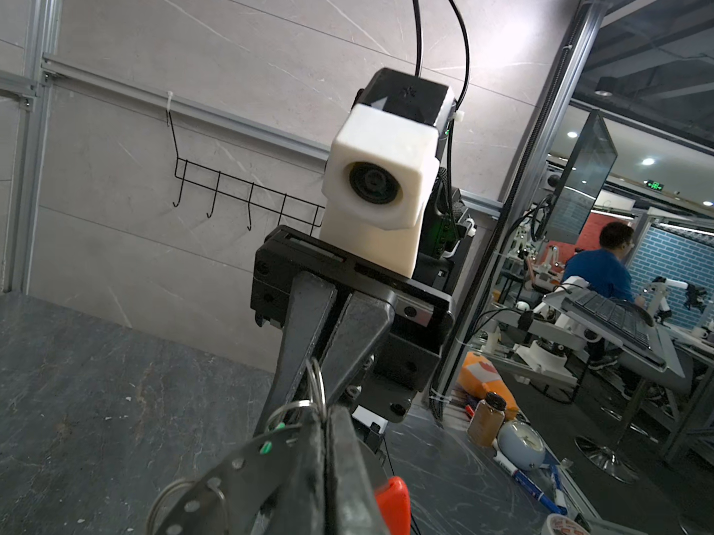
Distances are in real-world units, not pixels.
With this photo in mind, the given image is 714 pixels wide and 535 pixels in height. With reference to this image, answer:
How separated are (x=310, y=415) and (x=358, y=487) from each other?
28 mm

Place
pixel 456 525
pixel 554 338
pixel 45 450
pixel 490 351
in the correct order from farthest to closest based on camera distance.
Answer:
pixel 490 351 > pixel 554 338 > pixel 456 525 > pixel 45 450

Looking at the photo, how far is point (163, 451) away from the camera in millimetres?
503

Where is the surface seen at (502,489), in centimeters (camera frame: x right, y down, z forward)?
(27.0, 39.0, 69.9)

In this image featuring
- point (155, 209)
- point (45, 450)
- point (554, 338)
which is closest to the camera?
point (45, 450)

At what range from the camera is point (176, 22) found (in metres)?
0.617

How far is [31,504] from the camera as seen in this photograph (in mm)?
383

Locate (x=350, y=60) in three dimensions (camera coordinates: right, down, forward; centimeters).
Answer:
(-1.6, -39.9, 65.9)

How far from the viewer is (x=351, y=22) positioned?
641mm

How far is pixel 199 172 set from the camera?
0.696 metres

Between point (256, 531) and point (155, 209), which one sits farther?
point (155, 209)

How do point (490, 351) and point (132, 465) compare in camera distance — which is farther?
point (490, 351)

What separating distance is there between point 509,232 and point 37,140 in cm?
102.3

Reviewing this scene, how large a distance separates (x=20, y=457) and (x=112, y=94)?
621 mm

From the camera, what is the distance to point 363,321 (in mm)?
146

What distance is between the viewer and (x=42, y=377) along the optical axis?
531 millimetres

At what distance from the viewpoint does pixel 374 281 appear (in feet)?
0.553

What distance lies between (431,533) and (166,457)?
416mm

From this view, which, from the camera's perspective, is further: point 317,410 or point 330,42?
point 330,42

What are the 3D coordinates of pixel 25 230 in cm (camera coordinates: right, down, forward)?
(-74.7, -7.8, 68.3)

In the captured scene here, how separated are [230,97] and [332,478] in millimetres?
747

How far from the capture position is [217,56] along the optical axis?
2.096 ft

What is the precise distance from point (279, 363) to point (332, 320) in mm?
29
